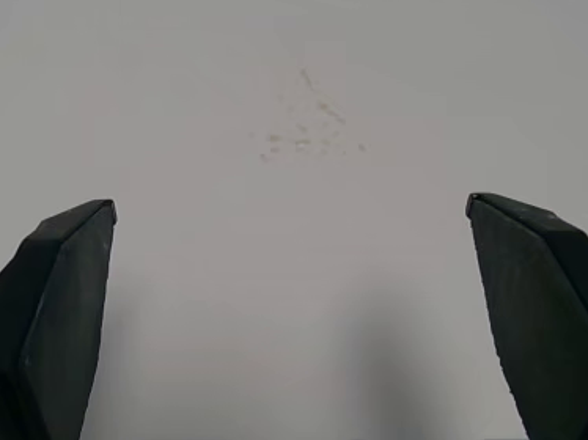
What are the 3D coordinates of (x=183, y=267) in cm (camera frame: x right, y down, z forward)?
(-3.3, 1.4, 18.2)

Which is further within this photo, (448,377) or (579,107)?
(579,107)

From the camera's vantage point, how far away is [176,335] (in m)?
0.17

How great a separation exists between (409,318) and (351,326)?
0.65 inches

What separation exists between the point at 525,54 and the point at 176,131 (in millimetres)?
142

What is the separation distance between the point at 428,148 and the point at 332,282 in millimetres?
65

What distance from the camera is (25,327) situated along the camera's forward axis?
0.08 metres

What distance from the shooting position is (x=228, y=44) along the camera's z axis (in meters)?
0.24

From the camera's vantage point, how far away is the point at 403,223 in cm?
19.6

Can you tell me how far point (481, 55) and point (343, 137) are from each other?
0.07 m

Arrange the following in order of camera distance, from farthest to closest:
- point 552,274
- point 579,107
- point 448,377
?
point 579,107
point 448,377
point 552,274

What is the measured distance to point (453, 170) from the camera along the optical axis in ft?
0.69

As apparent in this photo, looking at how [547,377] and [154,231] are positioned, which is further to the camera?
[154,231]

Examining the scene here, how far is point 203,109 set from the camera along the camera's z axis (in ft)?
0.73

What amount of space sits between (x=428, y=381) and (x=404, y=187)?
0.07m

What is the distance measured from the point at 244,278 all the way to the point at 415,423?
6.0 cm

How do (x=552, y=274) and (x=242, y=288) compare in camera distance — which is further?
(x=242, y=288)

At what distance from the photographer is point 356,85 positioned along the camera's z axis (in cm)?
23.4

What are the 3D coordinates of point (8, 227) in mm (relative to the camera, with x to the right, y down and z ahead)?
(-88, 2, 187)

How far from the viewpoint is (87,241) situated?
0.10 metres

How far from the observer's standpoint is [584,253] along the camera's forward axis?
96mm

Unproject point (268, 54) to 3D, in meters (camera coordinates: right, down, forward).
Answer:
(-0.010, -0.066, 0.243)

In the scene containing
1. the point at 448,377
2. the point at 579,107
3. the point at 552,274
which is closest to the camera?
the point at 552,274
